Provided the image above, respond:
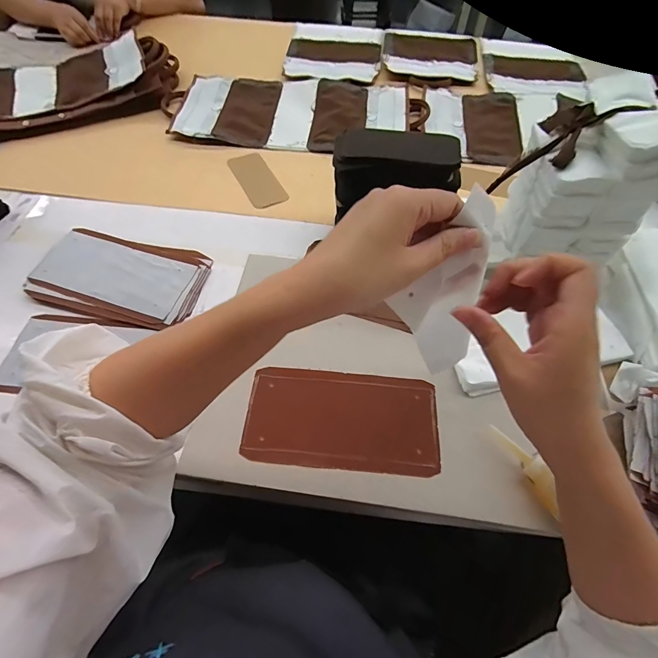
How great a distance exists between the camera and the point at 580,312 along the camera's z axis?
0.214 metres

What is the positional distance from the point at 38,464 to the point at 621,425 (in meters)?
0.605

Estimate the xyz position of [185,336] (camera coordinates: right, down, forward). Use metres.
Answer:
(-0.098, 0.005, 0.245)

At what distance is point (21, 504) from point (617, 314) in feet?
2.355

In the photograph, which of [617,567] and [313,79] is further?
[313,79]

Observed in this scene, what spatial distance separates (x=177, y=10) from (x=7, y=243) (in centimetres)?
88.6

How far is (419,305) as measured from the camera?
27.5 cm

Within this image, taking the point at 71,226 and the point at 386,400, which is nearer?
the point at 386,400

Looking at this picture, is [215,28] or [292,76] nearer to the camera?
[292,76]

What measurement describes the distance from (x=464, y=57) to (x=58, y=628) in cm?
127.5

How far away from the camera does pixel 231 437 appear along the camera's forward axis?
1.511ft

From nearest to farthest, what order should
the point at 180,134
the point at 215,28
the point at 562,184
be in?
1. the point at 562,184
2. the point at 180,134
3. the point at 215,28

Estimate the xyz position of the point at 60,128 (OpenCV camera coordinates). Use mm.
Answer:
(-584, -436, 780)

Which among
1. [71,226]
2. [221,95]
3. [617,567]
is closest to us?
[617,567]

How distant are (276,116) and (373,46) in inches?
15.89

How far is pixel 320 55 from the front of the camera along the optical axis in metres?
0.945

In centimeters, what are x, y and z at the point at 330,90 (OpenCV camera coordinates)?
(0.4, -56.1, 84.5)

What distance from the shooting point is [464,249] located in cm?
25.1

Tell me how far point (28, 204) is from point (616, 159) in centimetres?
94.8

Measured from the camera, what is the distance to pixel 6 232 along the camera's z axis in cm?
64.0

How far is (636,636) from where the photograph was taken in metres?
0.239

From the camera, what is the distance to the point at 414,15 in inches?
67.51

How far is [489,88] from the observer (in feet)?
2.832
